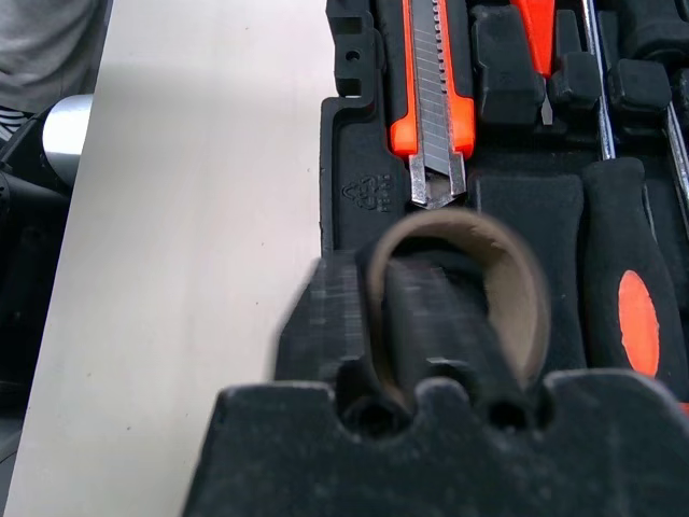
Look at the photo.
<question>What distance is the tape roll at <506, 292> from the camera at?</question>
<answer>I'd estimate 0.120 m.</answer>
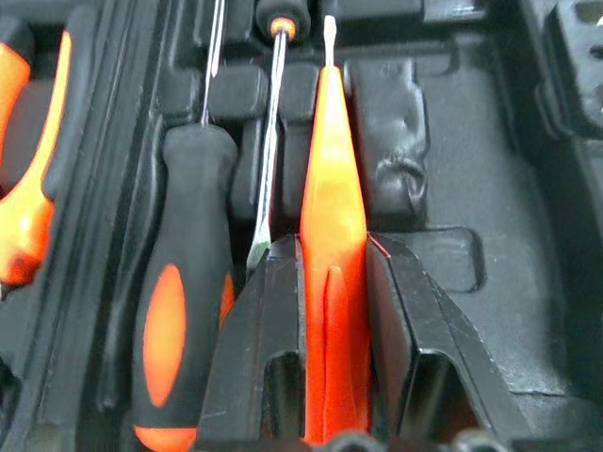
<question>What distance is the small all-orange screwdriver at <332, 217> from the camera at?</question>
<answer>I'd estimate 0.092 m.</answer>
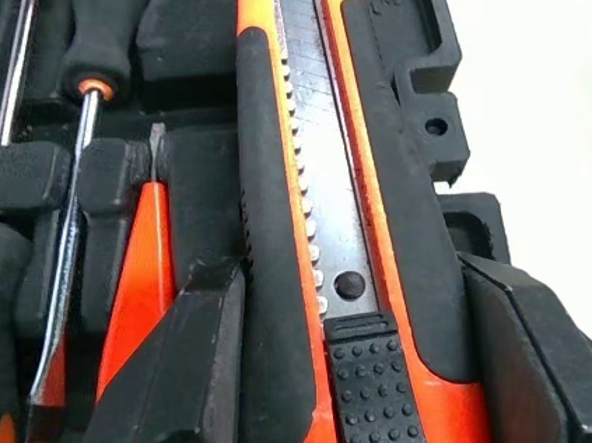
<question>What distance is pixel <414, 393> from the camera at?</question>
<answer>I'd estimate 0.084 m.</answer>
